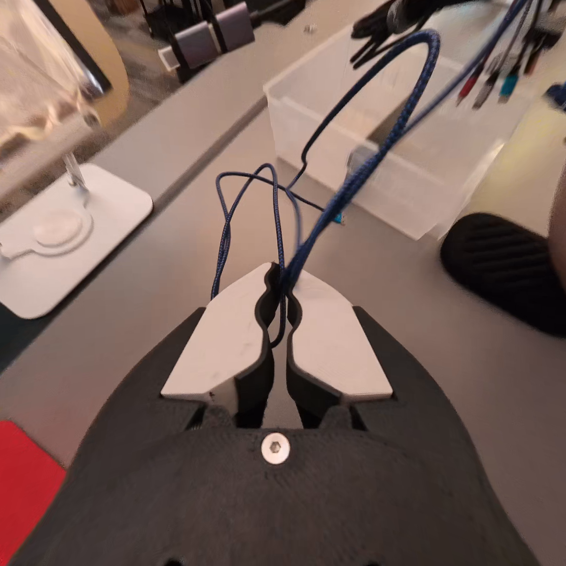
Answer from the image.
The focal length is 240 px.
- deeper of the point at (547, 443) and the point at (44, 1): The point at (547, 443)
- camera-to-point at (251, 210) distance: 36.2 cm
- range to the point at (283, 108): 31.0 cm
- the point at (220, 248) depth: 28.1 cm
